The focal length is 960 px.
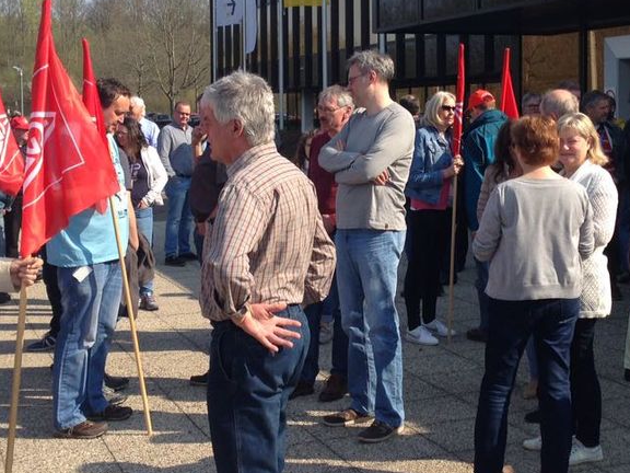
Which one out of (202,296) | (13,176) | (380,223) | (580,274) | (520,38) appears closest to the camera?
(202,296)

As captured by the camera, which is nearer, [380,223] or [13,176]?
[380,223]

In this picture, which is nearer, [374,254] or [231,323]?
[231,323]

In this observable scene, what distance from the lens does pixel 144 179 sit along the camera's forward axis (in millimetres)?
8629

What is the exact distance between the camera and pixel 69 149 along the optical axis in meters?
4.58

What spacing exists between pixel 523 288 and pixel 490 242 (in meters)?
0.29

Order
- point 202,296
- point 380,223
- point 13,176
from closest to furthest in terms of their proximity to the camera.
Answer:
point 202,296, point 380,223, point 13,176

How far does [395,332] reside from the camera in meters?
5.31

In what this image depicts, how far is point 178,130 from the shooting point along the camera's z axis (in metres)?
12.0

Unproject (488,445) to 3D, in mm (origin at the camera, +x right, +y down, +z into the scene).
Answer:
(818, 976, 4587)

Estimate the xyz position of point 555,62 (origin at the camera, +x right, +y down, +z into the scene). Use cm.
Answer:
(433, -312, 1701)

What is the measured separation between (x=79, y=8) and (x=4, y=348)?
53103mm

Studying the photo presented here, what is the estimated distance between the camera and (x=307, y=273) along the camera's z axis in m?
3.55

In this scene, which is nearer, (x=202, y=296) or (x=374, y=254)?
(x=202, y=296)

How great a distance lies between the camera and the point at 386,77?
5.38 metres

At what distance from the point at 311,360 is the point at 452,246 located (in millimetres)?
1857

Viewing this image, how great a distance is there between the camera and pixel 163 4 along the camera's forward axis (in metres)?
48.1

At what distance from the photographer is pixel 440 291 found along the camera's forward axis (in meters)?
9.03

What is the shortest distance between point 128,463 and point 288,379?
2.19m

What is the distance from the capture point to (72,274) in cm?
545

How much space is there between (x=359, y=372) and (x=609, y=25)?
1161 cm

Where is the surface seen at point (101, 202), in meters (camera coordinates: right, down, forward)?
(-1.07, -0.18, 4.87)

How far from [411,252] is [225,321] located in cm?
479
